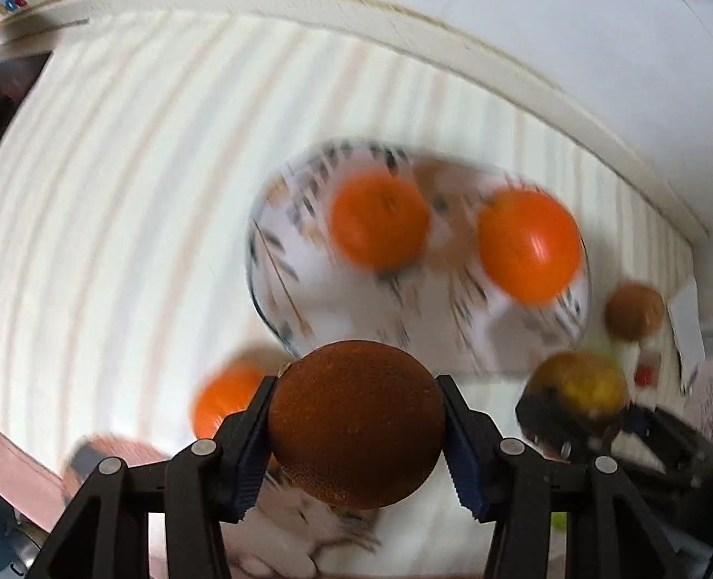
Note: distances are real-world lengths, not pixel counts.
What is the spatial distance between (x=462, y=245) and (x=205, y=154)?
211 mm

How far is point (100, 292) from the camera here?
19.7 centimetres

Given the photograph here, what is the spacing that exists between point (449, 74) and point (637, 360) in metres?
0.387

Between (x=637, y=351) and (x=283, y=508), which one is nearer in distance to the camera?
(x=283, y=508)

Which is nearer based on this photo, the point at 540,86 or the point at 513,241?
the point at 513,241

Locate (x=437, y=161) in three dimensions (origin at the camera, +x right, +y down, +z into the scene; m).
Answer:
(0.060, -0.095, 0.230)

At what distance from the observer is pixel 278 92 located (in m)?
0.242

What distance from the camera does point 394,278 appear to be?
0.233 metres

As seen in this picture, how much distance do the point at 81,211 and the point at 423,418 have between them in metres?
0.285

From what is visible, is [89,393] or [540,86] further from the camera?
[540,86]

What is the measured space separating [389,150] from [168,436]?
0.848 feet

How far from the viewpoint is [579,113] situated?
0.266 metres

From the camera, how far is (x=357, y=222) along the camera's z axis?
0.186 meters

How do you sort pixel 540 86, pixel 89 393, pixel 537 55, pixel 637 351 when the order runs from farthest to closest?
pixel 637 351
pixel 540 86
pixel 537 55
pixel 89 393

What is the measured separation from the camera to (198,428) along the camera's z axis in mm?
163

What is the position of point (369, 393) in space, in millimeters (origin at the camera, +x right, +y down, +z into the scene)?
(3, 27, 84)

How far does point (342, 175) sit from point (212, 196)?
96 mm

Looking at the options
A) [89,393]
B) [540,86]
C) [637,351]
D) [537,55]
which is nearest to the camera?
[89,393]

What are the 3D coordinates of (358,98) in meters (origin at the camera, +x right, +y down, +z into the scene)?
(0.002, -0.164, 0.255)

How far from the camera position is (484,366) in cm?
22.2

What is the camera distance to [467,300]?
242mm

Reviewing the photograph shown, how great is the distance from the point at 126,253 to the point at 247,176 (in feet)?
0.357

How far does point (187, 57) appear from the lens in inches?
9.02
